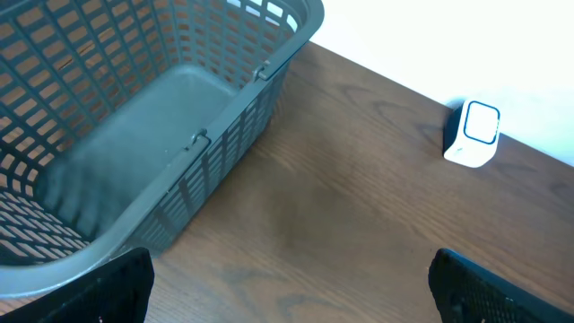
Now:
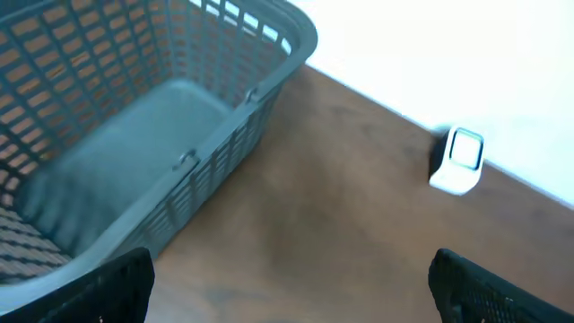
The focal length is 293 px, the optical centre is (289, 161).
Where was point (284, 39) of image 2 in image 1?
[290, 16]
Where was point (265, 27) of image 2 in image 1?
[270, 4]
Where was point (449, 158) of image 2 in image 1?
[464, 132]
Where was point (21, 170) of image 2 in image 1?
[38, 162]
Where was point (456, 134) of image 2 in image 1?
[470, 107]
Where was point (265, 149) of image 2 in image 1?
[274, 131]
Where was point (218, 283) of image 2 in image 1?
[235, 265]
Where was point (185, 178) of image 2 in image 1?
[197, 160]
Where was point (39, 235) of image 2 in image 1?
[61, 224]
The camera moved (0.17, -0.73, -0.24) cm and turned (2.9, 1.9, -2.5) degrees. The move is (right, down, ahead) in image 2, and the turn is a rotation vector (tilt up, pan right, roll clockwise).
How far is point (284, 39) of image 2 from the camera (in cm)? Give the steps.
In image 1: (290, 16)
Lens distortion: small
Without the rotation = (290, 16) rotated by (-2.9, -1.9, 2.5) degrees = (286, 34)
Disparity in y = 34 - 39 = -5 px, too small to triangulate
Estimated depth ≈ 40.7 cm
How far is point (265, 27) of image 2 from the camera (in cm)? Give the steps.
In image 1: (270, 4)
Lens distortion: small
Without the rotation = (270, 4) rotated by (-2.9, -1.9, 2.5) degrees = (267, 21)
Disparity in y = 21 - 27 = -6 px, too small to triangulate
Estimated depth ≈ 41.5 cm
